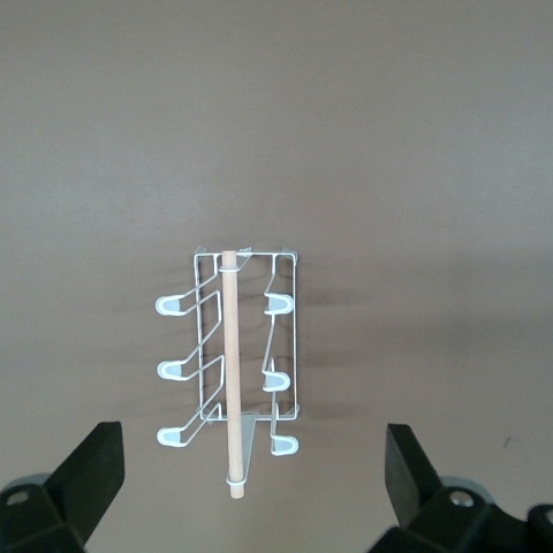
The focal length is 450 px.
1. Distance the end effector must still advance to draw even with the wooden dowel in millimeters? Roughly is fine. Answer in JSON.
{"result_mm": 255}
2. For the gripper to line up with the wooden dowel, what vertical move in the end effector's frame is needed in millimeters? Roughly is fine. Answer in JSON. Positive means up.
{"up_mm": 63}
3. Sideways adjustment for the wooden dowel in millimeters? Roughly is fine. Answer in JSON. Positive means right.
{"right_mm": -40}
